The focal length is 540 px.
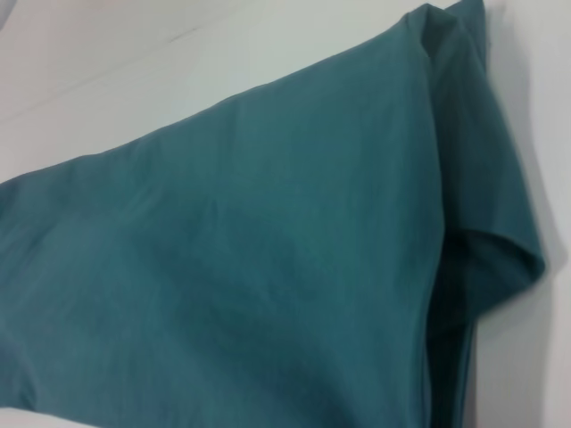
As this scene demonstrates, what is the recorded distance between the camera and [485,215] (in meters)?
0.236

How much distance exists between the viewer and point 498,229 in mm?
230

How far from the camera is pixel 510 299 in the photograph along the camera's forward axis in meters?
0.221

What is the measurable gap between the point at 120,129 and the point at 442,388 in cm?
38.7

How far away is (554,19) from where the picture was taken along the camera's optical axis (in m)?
0.272

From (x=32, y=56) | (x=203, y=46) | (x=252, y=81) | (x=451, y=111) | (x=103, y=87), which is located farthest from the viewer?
(x=32, y=56)

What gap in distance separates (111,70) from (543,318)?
0.509m

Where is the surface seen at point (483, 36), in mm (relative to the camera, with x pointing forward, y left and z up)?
(291, -103, 96)

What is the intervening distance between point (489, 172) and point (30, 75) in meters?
0.691

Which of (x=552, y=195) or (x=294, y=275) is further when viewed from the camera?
(x=294, y=275)

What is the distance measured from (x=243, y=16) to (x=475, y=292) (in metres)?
0.337

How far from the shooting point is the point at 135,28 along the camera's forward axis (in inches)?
23.63

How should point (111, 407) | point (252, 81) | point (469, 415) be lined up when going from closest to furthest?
1. point (469, 415)
2. point (111, 407)
3. point (252, 81)

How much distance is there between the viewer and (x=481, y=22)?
296mm

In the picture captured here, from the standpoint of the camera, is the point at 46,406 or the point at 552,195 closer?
the point at 552,195

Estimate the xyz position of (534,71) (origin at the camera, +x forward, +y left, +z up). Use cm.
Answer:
(26.4, -11.8, 7.0)

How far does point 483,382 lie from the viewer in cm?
21.0

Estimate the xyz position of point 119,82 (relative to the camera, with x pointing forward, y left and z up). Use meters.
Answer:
(0.555, 0.174, 0.137)

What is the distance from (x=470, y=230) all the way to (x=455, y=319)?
0.039 m

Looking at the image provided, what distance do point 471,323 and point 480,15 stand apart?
0.174m

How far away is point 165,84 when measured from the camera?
49.3 centimetres

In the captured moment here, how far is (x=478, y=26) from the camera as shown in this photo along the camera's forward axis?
0.969ft

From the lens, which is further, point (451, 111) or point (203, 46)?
point (203, 46)
